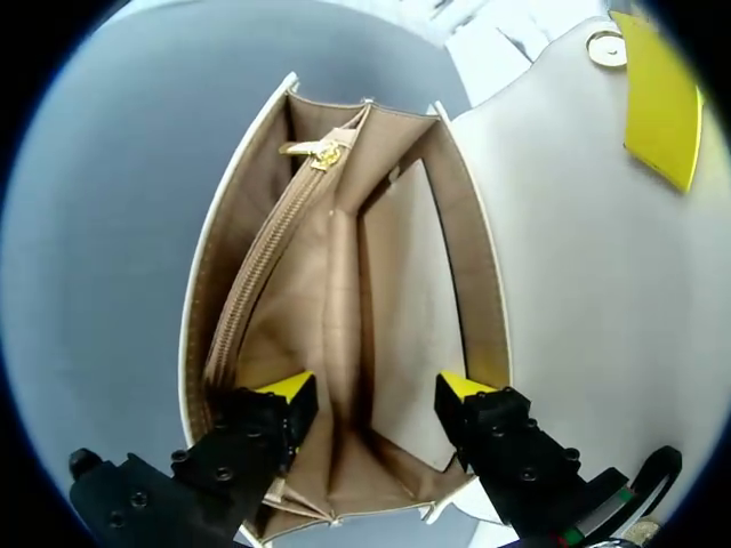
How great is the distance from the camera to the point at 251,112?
6.22 inches

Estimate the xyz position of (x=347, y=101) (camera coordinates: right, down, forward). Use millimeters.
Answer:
(-33, -202, 210)

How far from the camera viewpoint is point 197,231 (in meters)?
0.137

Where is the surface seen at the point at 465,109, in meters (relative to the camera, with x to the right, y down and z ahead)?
(0.157, -0.315, 0.331)

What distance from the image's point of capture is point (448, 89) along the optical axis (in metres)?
0.317

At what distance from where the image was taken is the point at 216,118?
0.462ft

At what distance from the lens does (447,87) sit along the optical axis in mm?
317

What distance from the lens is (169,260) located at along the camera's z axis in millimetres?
124

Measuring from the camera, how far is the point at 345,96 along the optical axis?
20.9 cm

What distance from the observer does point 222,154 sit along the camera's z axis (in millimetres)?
146

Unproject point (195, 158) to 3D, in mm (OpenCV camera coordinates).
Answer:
(-146, -101, 134)

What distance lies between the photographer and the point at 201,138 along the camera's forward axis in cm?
13.5
